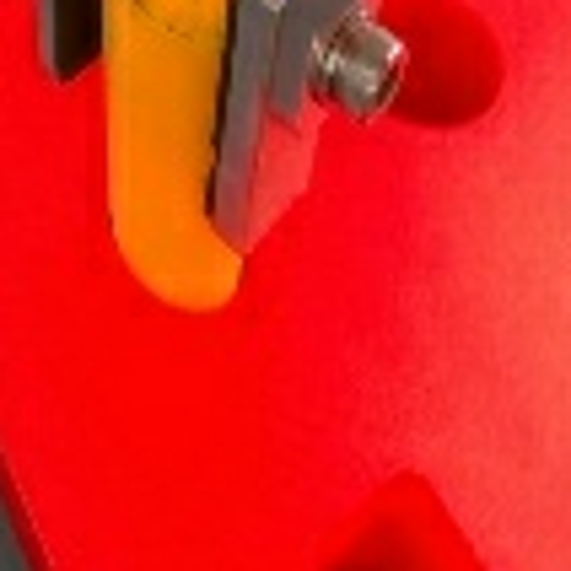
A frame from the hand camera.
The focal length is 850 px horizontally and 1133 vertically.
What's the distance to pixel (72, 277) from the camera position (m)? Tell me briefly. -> The depth of pixel (72, 277) is 0.168 meters.
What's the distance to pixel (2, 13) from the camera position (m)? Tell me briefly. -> The depth of pixel (2, 13) is 0.202 meters.
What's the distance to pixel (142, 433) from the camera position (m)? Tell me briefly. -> The depth of pixel (142, 433) is 0.154 meters.
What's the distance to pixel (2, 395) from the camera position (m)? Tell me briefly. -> The depth of pixel (2, 395) is 0.154 meters.
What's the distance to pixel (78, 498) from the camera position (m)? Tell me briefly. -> The depth of pixel (78, 498) is 0.147 meters.
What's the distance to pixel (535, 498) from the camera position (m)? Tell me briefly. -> The depth of pixel (535, 498) is 0.158 meters.
